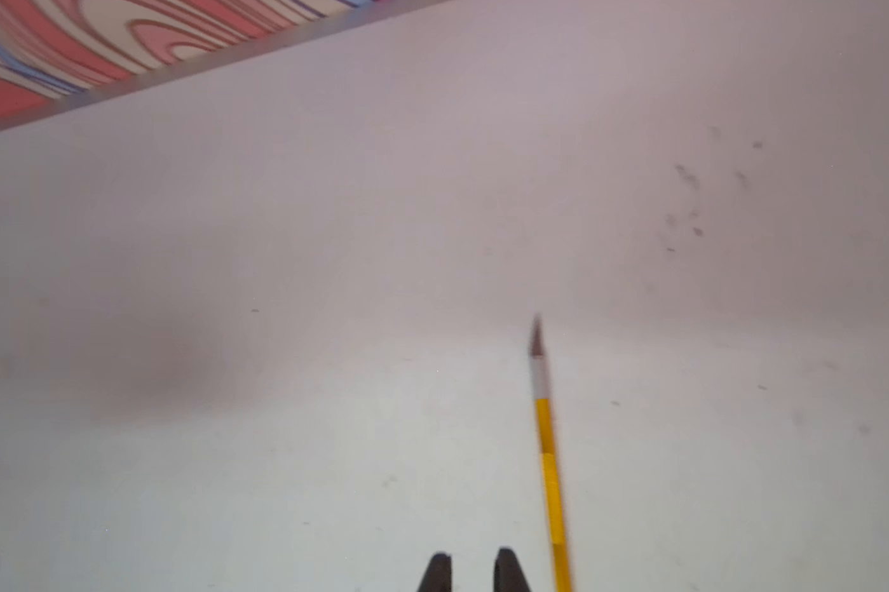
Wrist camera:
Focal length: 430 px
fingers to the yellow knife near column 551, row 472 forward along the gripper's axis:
0.108 meters
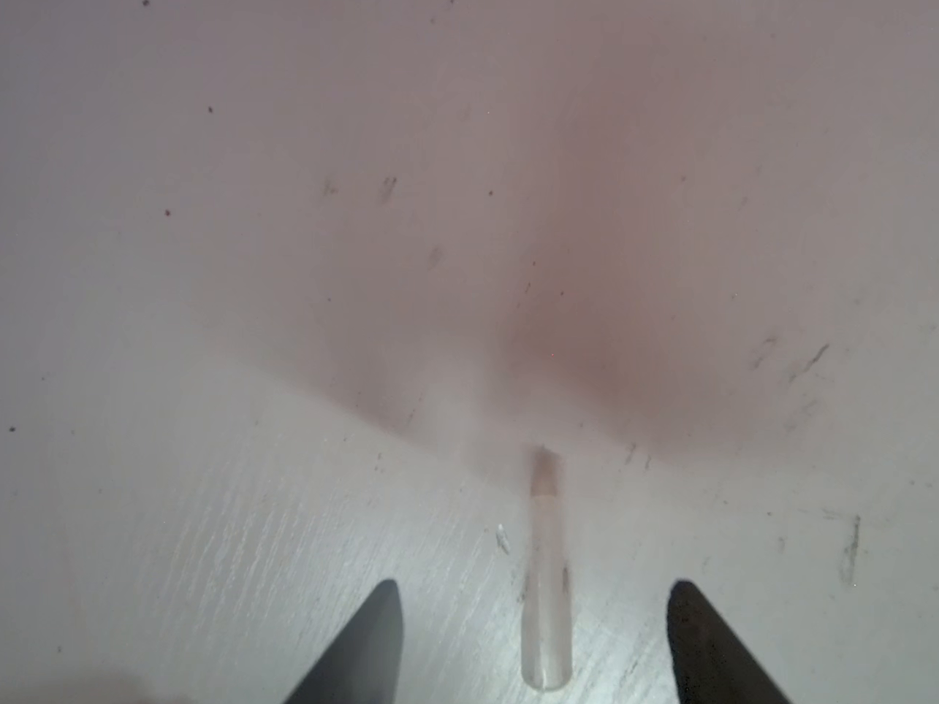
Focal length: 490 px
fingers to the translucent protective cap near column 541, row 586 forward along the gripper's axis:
0.022 meters
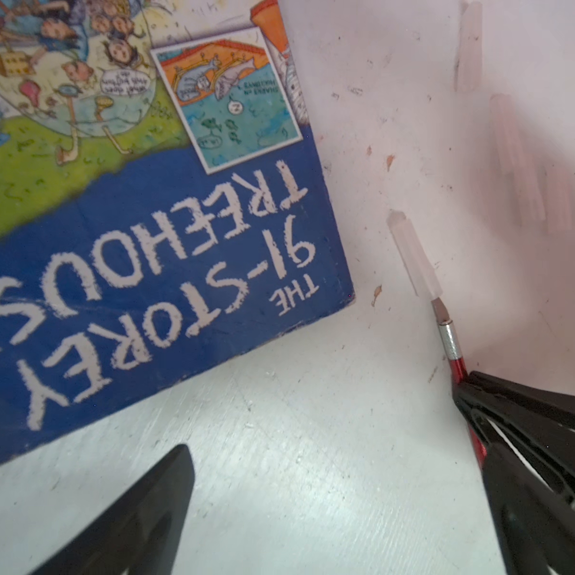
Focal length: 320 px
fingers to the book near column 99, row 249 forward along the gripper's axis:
0.025 meters
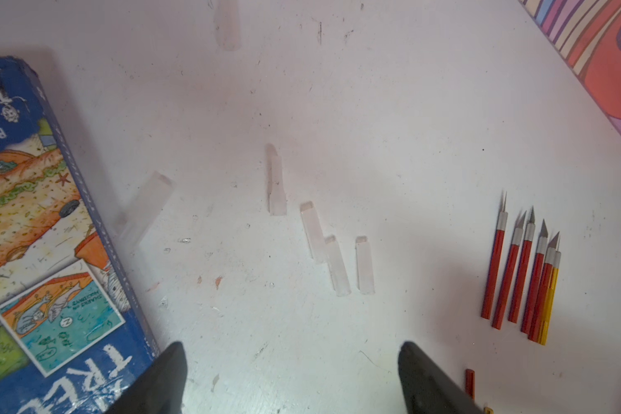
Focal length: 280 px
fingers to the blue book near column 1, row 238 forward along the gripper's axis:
0.042 meters
